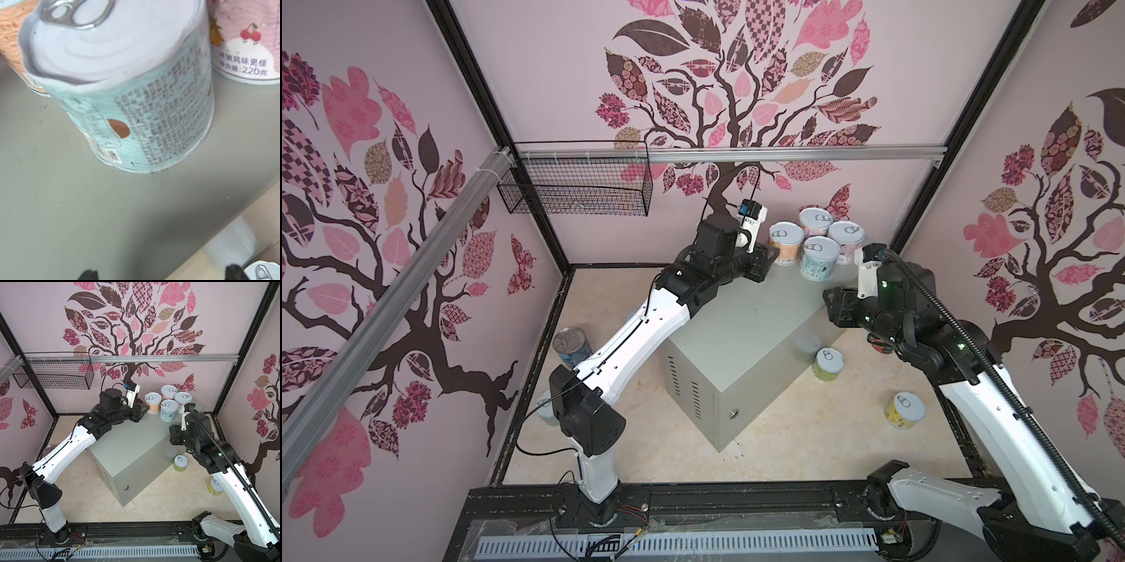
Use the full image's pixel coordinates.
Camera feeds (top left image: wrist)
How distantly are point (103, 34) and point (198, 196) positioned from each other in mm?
76

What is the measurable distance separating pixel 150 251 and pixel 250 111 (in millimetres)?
80

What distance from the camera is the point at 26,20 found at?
11.0cm

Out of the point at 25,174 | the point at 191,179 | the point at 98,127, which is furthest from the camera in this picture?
the point at 25,174

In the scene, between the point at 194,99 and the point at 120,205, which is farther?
the point at 120,205

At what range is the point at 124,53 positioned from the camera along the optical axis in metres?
0.087

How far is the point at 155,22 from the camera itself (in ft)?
0.296

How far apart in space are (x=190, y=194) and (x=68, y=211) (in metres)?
0.060

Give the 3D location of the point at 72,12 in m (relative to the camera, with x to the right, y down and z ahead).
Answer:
(-0.027, -0.049, 0.107)

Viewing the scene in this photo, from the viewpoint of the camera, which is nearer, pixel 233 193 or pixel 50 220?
pixel 233 193

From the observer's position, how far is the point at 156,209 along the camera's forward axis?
122 mm

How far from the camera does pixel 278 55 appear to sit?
0.390 feet

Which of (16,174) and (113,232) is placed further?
(16,174)

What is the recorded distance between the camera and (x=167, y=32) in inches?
3.38

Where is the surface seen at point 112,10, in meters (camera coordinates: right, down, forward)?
(-0.010, -0.047, 0.101)

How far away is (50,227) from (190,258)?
6.9 cm

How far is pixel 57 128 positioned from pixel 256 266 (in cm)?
31.8

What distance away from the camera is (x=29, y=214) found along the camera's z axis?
140mm

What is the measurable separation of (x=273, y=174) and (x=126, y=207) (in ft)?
0.224

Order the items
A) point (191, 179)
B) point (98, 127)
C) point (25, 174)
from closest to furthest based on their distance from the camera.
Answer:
point (98, 127)
point (191, 179)
point (25, 174)

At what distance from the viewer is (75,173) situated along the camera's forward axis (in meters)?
0.145

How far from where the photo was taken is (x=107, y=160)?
0.135 m

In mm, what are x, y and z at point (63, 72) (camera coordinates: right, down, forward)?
(-25, -21, 91)
